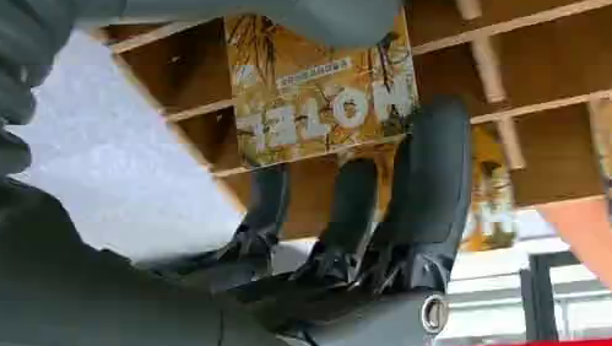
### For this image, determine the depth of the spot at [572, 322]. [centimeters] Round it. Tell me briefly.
Along the camera's viewing axis, the spot at [572, 322] is 226 centimeters out.

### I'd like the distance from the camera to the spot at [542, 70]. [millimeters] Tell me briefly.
From where the picture was taken, the spot at [542, 70] is about 122 millimeters away.

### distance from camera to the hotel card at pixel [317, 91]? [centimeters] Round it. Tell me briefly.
Along the camera's viewing axis, the hotel card at pixel [317, 91] is 13 centimeters out.

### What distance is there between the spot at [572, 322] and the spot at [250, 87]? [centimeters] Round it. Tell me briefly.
Going straight from the spot at [572, 322] to the spot at [250, 87] covers 255 centimeters.

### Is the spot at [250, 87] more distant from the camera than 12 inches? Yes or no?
no

